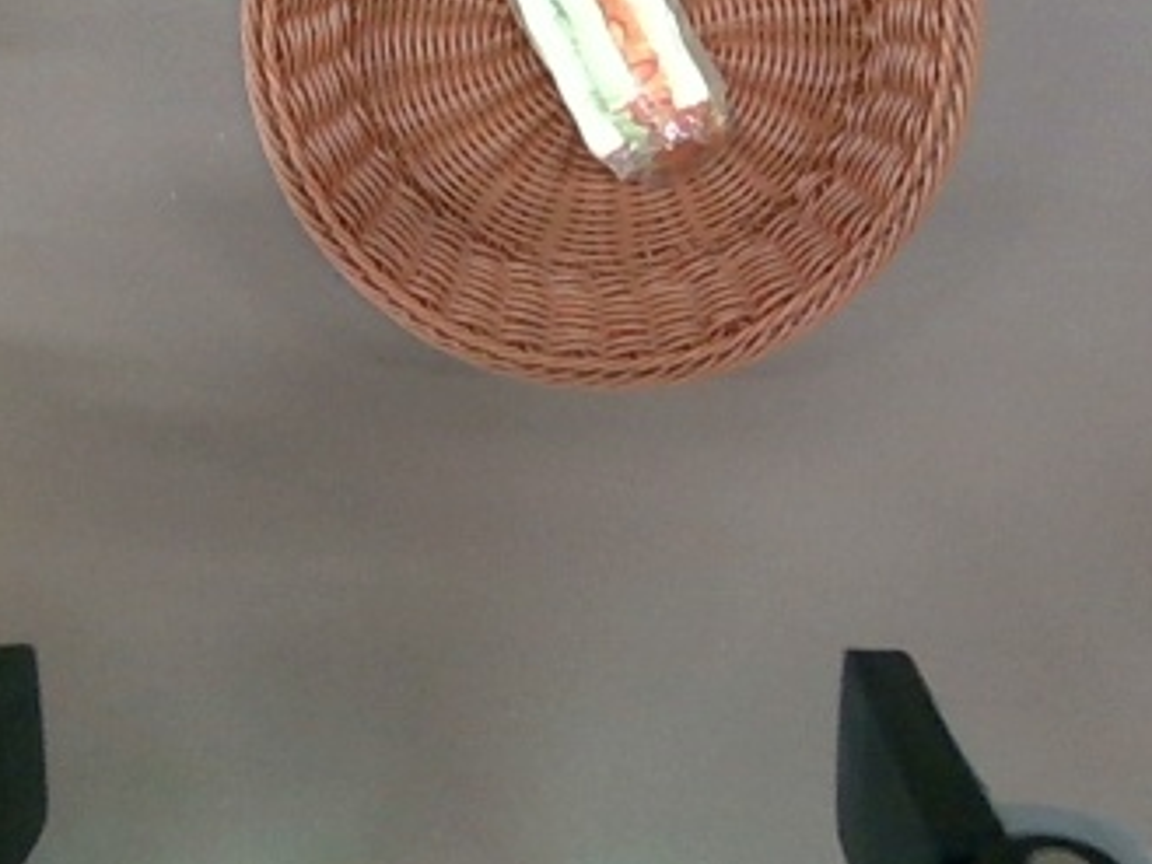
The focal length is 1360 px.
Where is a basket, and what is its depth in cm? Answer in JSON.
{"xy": [369, 152], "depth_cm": 58.9}
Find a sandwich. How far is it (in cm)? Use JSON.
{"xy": [593, 8], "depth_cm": 49.4}
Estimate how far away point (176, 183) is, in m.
0.617
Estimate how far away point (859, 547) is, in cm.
65.6
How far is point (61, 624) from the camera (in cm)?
67.3
